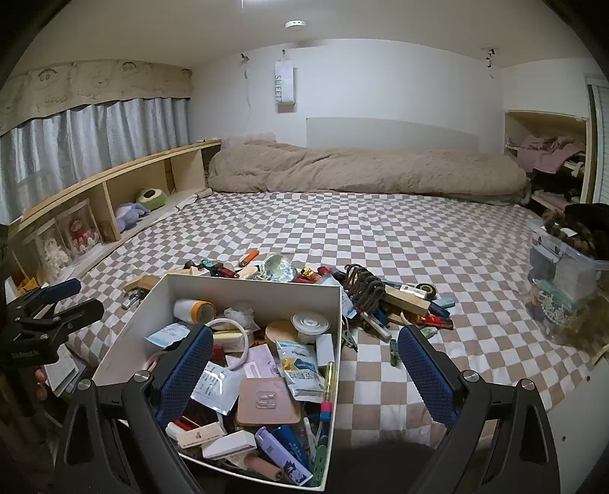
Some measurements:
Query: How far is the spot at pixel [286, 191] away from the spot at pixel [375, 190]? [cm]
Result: My estimate is 46.4 centimetres.
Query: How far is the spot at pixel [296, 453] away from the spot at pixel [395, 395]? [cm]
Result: My estimate is 16.3 centimetres.
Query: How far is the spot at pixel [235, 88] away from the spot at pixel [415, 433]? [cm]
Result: My estimate is 183.2 centimetres.
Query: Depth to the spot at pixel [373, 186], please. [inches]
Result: I'd say 43.8 inches.
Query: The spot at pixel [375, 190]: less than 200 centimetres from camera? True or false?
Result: true
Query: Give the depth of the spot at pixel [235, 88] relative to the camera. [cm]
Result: Its depth is about 122.1 centimetres.
